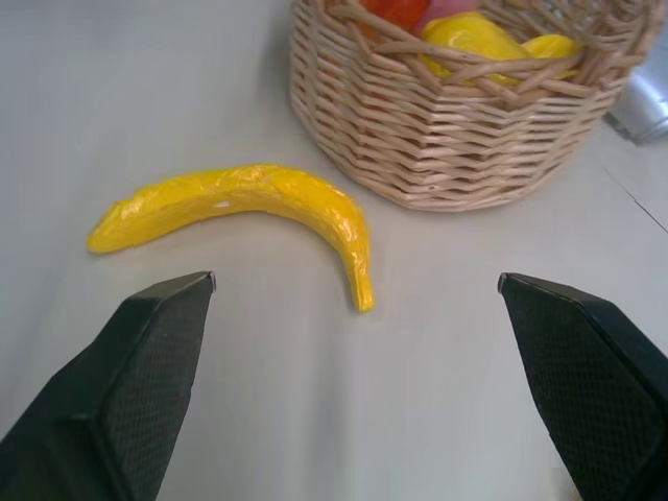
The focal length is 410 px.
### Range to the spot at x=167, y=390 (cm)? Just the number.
7.3

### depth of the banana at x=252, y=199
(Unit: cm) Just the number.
22.8

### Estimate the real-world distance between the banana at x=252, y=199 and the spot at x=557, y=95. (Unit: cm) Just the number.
16.1

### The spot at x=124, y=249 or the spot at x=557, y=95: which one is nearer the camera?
spot at x=557, y=95

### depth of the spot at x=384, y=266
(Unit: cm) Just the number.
24.8

